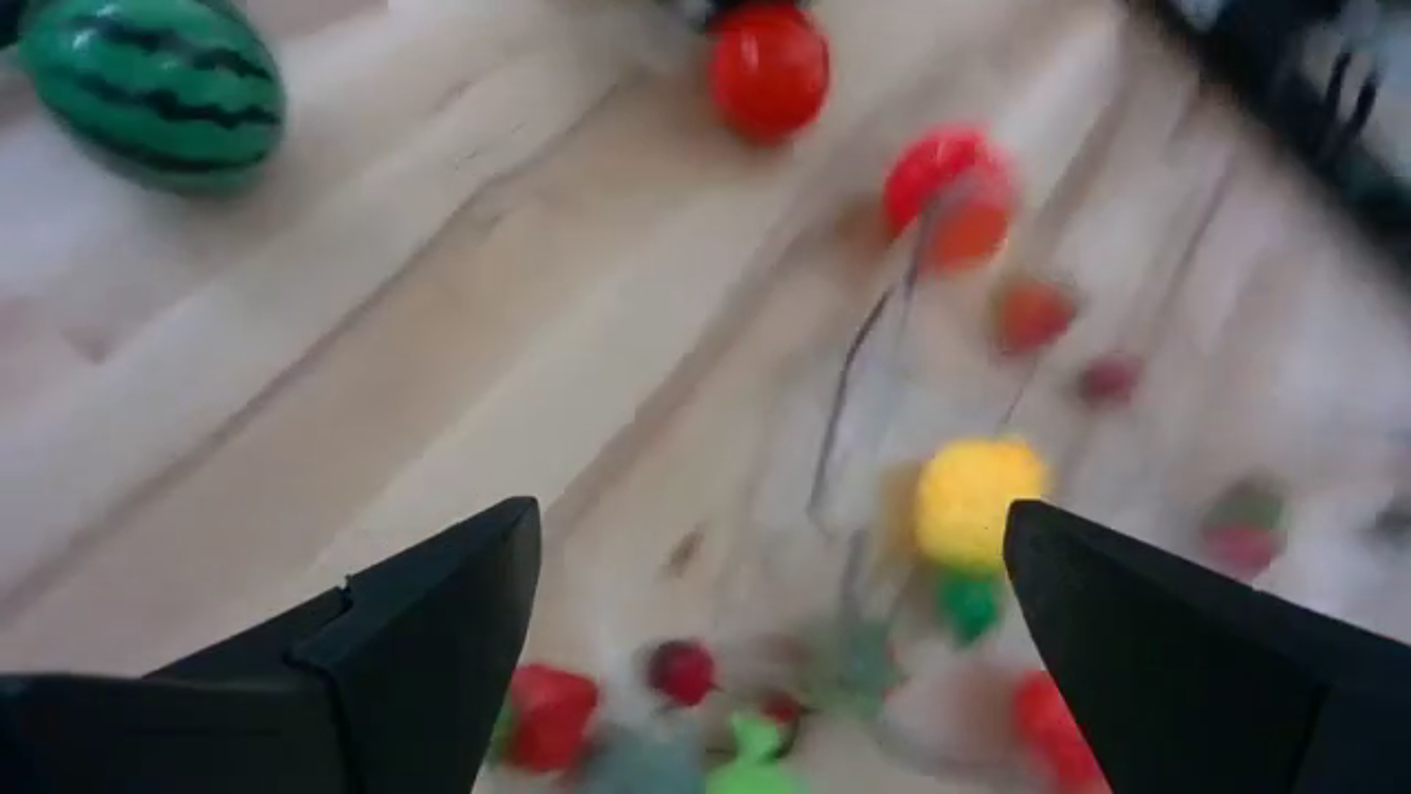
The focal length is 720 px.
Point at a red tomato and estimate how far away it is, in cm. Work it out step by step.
Position in the image: (772, 45)
Opposite edges: (711, 73), (827, 73)
Size in pixels = 827 − 711 = 116 px
True size ≈ 4.9 cm
Distance from the camera = focal length × true size ÷ size in pixels = 720 × 4.9 ÷ 116 = 30.4 cm
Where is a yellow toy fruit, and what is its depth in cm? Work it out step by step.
Position in the image: (986, 473)
Opposite edges: (981, 440), (981, 572)
Size in pixels = 572 − 440 = 132 px
True size ≈ 5.2 cm
Distance from the camera = focal length × true size ÷ size in pixels = 720 × 5.2 ÷ 132 = 28.4 cm
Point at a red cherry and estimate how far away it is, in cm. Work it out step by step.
Position in the image: (684, 662)
Opposite edges: (649, 673), (715, 673)
Size in pixels = 715 − 649 = 66 px
True size ≈ 2.3 cm
Distance from the camera = focal length × true size ÷ size in pixels = 720 × 2.3 ÷ 66 = 25.1 cm
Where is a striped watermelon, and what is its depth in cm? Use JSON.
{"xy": [155, 69], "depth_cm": 19.0}
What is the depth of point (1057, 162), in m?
0.388
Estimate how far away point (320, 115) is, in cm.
25.8
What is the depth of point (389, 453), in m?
0.236
